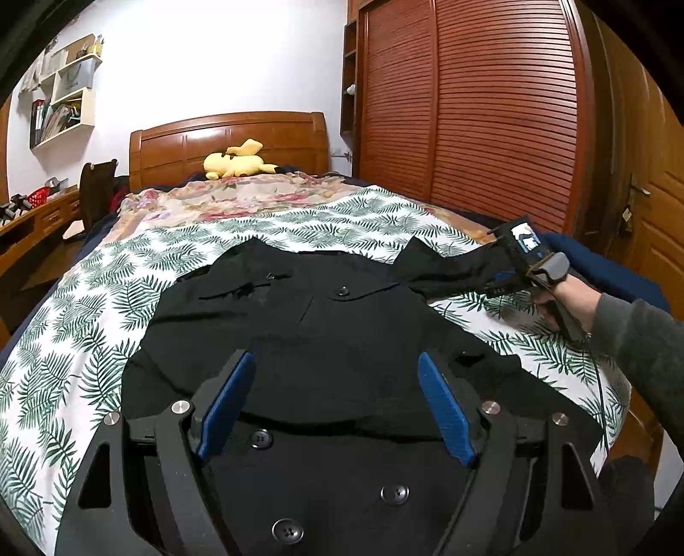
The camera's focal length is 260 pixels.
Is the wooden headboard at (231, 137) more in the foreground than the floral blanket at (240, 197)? no
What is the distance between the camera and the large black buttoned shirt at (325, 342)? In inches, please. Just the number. 13.0
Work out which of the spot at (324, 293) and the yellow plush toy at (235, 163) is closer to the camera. spot at (324, 293)
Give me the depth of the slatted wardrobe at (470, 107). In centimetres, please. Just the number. 73.4
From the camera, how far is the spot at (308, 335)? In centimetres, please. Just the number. 34.4
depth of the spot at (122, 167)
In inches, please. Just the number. 48.4
